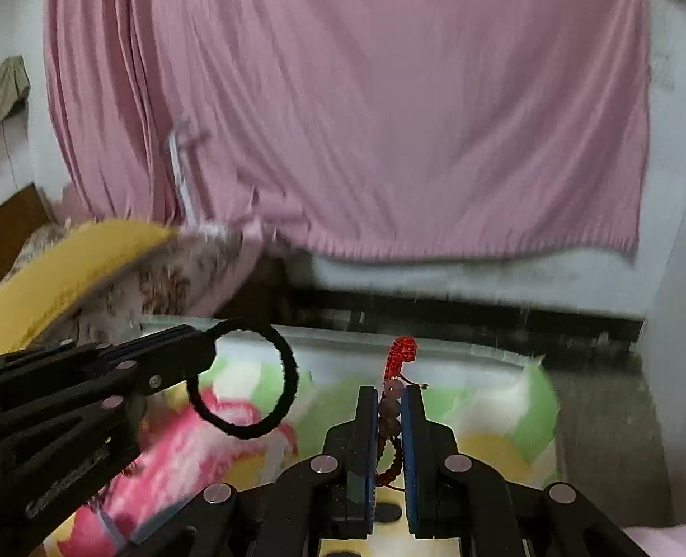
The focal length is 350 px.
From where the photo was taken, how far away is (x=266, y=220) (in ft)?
3.741

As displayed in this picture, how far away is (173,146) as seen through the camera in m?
1.107

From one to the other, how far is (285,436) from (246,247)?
85.4 centimetres

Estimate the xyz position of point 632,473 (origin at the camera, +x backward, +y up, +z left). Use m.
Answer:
(-0.586, -0.536, -0.799)

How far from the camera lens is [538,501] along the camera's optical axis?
0.055 meters

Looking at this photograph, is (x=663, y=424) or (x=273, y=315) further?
(x=273, y=315)

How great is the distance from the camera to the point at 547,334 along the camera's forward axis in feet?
3.678

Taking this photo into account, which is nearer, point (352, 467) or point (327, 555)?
point (352, 467)

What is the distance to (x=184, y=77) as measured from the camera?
996 mm

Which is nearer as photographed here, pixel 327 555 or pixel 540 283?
pixel 327 555

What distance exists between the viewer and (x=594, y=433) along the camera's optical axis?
74.6 centimetres

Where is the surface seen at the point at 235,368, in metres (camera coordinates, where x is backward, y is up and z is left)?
(-0.263, -0.070, 0.088)

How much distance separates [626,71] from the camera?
1.747ft

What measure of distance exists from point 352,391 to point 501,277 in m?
0.988

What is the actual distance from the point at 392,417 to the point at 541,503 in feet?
0.197

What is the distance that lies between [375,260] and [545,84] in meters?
0.794

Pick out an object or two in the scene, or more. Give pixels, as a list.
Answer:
- red beaded cord bracelet [401,352]

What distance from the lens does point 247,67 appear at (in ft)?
2.990
